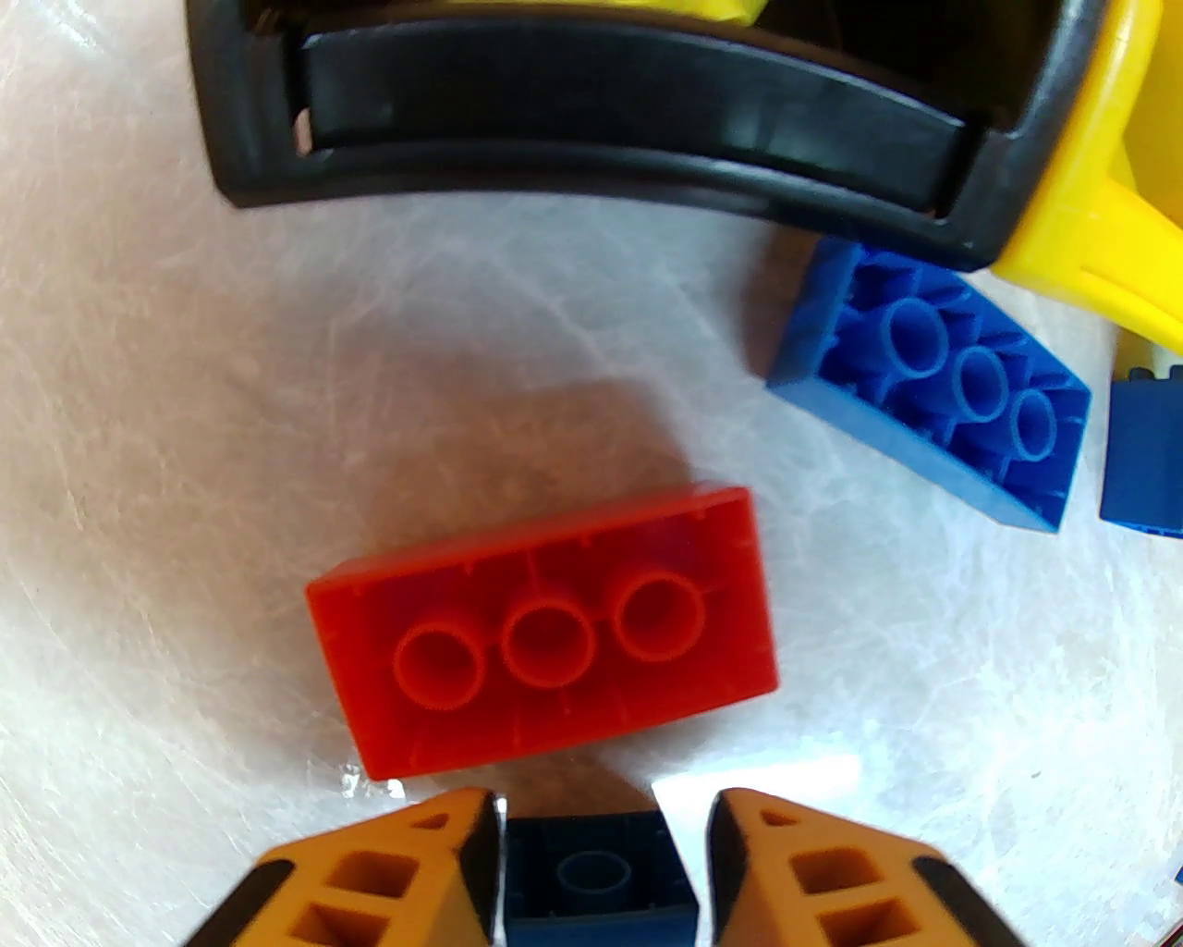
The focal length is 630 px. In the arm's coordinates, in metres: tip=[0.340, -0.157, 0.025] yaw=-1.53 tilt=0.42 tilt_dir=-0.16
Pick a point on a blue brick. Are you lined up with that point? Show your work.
Blue brick: pixel (897, 353)
Going straight down, the gripper lands at: (547, 736)
Error right in the picture: about 0.057 m
Error up in the picture: about 0.070 m
Picture right, in the arm's axes = (cos(yaw), sin(yaw)) = (cos(-1.53), sin(-1.53)) = (0.041, -0.999)
Picture up, in the arm's axes = (-sin(yaw), cos(yaw)) = (0.999, 0.041)
Move = error right * picture right + error up * picture up = 0.057 * (0.041, -0.999) + 0.070 * (0.999, 0.041) = (0.072, -0.054) m
Goal = tip + move = (0.340, -0.157) + (0.072, -0.054) = (0.412, -0.211) m
Distance to move = sqrt(0.072^2 + (-0.054)^2) = 0.090 m
Lined up (within 0.02 m)? 0.090 >= 0.02, so no
